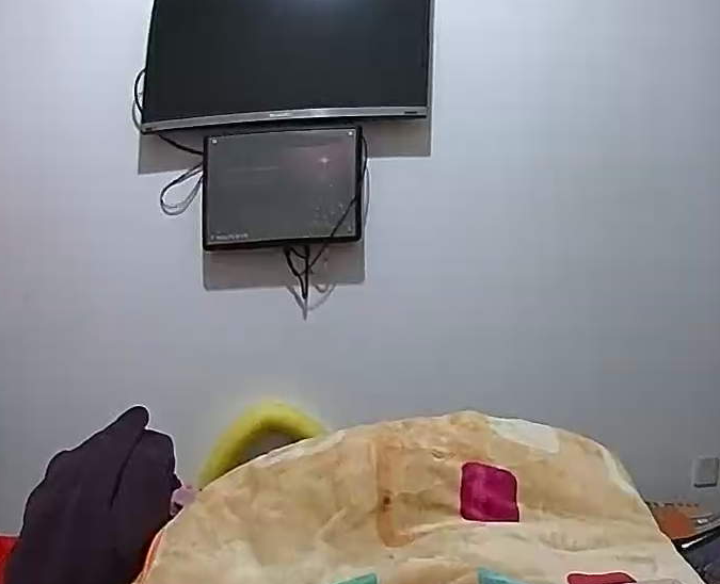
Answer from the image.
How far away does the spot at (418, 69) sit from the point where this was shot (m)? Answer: About 1.624 m
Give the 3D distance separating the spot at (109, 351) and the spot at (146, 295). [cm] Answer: About 17.8 cm
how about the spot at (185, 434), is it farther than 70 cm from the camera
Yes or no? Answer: Yes
